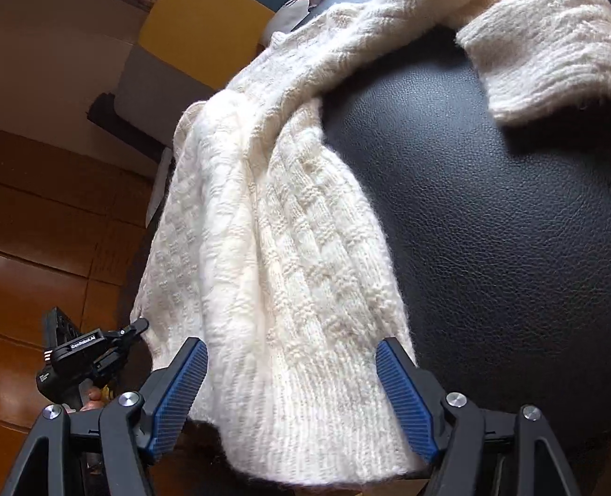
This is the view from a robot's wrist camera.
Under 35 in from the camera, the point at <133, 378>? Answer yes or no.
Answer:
yes
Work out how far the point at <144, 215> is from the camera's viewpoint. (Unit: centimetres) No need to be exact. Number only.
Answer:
145
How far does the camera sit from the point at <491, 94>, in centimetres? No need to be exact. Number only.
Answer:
11
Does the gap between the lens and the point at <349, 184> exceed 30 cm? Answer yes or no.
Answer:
no
